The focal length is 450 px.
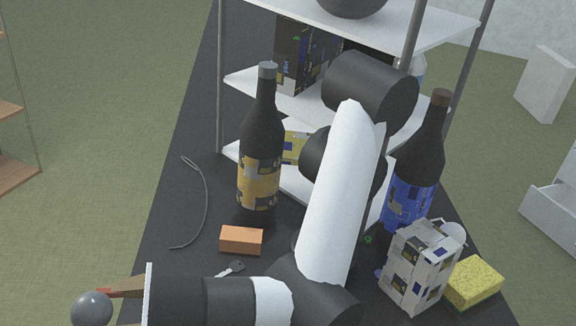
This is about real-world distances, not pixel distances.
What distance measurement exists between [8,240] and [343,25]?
141.1cm

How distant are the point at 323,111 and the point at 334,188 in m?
0.321

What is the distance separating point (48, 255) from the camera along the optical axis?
1.486m

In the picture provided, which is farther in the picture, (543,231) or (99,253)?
(543,231)

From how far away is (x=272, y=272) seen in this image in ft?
1.704

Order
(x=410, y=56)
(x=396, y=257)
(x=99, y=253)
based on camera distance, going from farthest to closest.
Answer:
(x=99, y=253)
(x=396, y=257)
(x=410, y=56)

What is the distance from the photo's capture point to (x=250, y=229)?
2.537 ft

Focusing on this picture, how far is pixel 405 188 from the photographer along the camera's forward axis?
73.0 cm

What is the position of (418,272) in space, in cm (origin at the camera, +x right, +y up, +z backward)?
(19.0, -15.9, -65.1)

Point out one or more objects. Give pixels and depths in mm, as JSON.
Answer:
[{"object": "sponge", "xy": [471, 284], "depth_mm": 710}, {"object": "bottle", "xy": [416, 172], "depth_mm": 707}, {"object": "ball", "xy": [92, 310], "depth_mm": 448}, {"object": "box", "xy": [418, 265], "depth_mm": 646}]

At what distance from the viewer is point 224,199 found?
0.876m

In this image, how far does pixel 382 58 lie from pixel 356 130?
2.357 feet

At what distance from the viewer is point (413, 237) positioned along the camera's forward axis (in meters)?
0.659

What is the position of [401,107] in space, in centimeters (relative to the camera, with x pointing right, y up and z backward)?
(14.9, 7.3, -58.8)

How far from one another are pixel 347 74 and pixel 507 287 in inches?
52.80

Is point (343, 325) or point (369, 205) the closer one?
point (343, 325)

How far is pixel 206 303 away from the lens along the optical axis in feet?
1.537

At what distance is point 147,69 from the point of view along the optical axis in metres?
2.752
